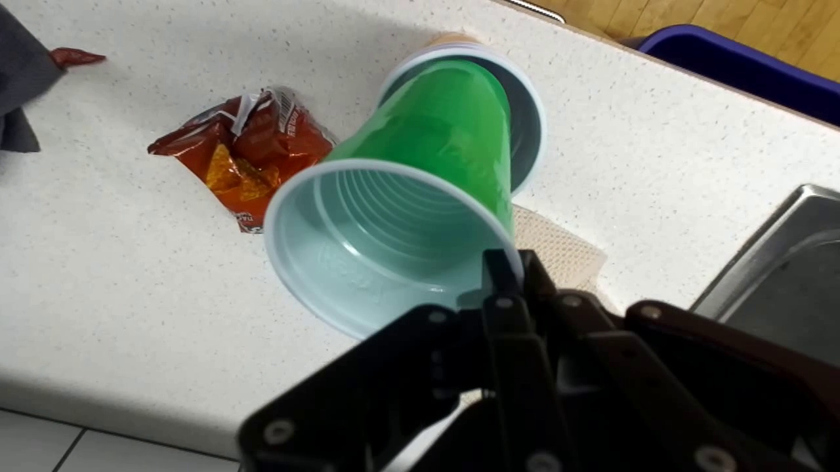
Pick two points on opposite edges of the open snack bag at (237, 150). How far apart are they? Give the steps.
Physical span ≈ 8.7 cm
Edges: (206, 187), (286, 93)
Apparent span = √((286 − 206)² + (187 − 93)²) = 123 px
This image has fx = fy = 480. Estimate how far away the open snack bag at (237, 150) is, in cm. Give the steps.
Depth = focal length × physical span ÷ apparent span = 480 × 8.7 ÷ 123 = 34.0 cm
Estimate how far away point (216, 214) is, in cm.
44.2
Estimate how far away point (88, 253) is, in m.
0.48
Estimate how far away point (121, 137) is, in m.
0.41
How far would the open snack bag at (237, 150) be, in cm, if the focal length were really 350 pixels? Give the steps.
Depth = focal length × physical span ÷ apparent span = 350 × 8.7 ÷ 123 = 24.8 cm
